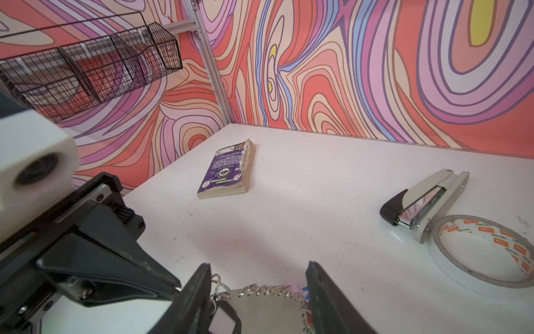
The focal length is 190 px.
Input: When laying out callouts, which side of the stapler @ (418, 206), right or left, is farther from the gripper?
Output: right
Input: Which side of the image centre has room free of the stapler @ (418, 206), left or right?
Output: left
